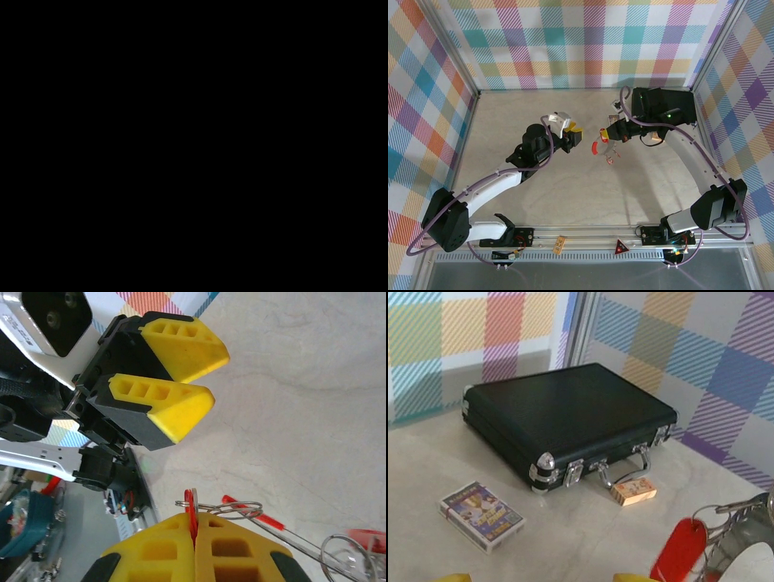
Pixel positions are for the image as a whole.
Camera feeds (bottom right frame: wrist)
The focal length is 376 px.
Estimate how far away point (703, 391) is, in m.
0.692
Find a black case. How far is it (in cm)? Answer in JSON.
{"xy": [568, 419], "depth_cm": 53.5}
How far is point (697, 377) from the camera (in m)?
0.691
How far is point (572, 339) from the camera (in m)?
0.823
